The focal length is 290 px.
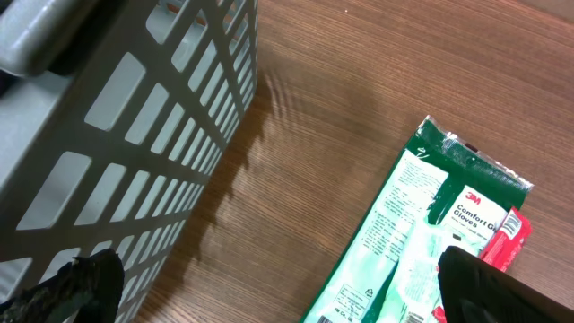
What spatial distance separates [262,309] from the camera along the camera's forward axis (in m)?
0.31

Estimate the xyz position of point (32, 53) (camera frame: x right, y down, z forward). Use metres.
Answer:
(-0.066, -0.028, 0.075)

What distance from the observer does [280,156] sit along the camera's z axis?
0.34m

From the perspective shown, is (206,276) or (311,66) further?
(311,66)

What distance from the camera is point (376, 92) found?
1.139 ft

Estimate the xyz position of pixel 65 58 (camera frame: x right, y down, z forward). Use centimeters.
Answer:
(-6.6, -3.1, 8.6)

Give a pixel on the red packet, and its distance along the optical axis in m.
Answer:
[507,238], 0.293 m

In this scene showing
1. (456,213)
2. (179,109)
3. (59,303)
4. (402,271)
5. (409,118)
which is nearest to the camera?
(59,303)

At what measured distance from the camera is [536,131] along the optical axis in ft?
1.10

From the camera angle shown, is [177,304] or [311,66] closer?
[177,304]

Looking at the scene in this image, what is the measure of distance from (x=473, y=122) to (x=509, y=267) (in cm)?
16.4

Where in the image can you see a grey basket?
(134,135)

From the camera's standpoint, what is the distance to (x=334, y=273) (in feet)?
0.98

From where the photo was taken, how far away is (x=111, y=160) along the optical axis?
12.6 centimetres

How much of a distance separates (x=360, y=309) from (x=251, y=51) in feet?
0.88

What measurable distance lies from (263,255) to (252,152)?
0.11 meters

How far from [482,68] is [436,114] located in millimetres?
85

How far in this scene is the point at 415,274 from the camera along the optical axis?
27.5cm

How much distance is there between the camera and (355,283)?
29.4 cm
